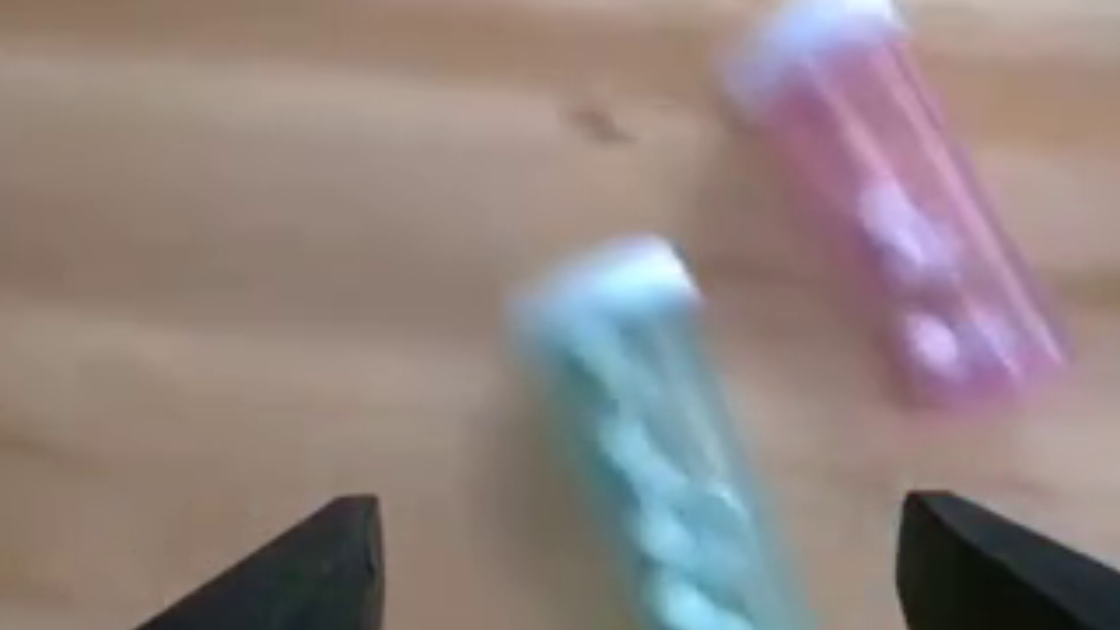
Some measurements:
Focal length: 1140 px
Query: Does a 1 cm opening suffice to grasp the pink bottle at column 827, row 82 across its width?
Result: No
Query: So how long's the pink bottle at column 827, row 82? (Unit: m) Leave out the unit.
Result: 0.072
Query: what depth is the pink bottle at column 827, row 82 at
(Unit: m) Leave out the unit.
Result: 0.184
